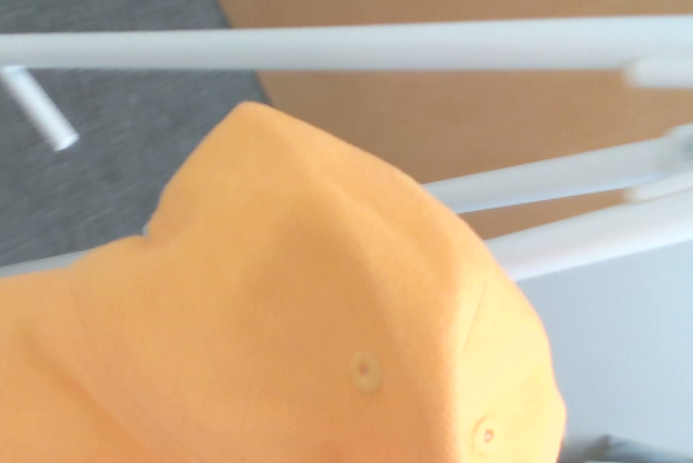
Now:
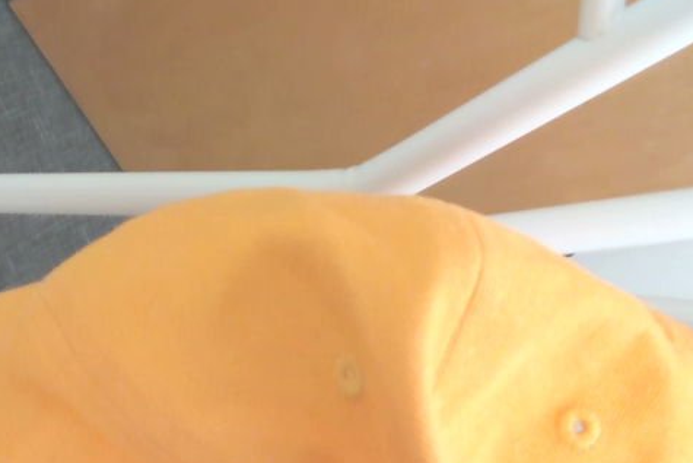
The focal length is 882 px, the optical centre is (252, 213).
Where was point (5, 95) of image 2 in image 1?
[168, 18]
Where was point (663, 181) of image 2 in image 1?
out of view
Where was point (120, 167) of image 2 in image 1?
[271, 100]
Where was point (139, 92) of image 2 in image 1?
[301, 23]
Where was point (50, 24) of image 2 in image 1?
out of view
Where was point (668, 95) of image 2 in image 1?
out of view
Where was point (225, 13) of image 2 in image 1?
out of view
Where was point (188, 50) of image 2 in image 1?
out of view
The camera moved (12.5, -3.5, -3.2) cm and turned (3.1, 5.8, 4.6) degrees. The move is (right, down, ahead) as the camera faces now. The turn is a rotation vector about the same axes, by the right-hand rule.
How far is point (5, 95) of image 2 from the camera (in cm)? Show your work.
Same point in image 1: (168, 18)
Lens distortion: small
With the camera's turn undone = (168, 18) rotated by (-3.1, -5.8, -4.6) degrees = (64, 76)
Shift in x = 64 - 5 = 59 px
Pixels from centre = 64 - 252 = -188 px
Depth = (focal length * move right - pixels from centre * move ahead) / shift = (882 * 12.5 - (-188) * (-3.2)) / 59 = (11025 - 601.6) / 59 = 10423.4 / 59 = 176.7 cm
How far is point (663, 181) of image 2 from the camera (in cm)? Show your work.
Same point in image 1: out of view, so can't triangulate
Estimated depth: about 162.4 cm
